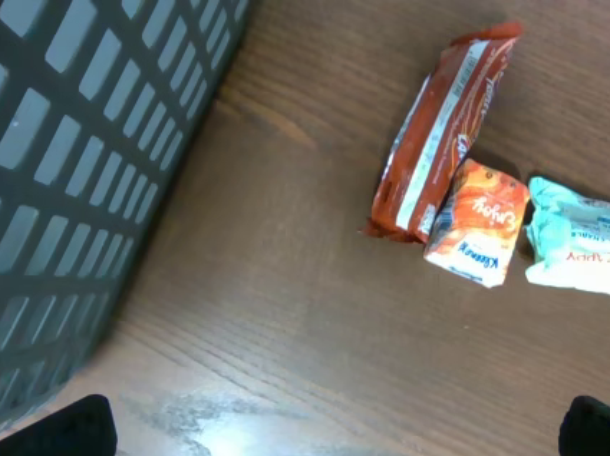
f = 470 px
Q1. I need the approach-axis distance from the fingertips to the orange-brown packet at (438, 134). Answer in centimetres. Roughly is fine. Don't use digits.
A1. Twenty-five centimetres.

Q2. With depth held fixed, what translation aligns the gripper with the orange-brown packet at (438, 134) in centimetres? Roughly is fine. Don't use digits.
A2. Right: seven centimetres, up: one centimetre.

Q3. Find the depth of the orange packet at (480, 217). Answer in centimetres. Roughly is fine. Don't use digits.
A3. Thirty-one centimetres.

